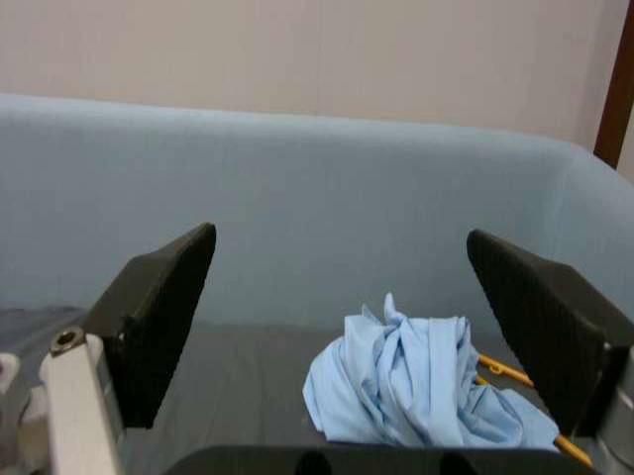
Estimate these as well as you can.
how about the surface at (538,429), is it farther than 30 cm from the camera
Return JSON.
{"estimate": true}
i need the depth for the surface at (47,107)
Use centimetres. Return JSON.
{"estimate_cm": 72.3}
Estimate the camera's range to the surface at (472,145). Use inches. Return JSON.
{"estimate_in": 29.5}
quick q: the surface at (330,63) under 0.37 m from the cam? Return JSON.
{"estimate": false}
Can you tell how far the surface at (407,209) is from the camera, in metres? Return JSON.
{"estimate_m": 0.756}
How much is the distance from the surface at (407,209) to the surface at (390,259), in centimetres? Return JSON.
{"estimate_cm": 9.8}
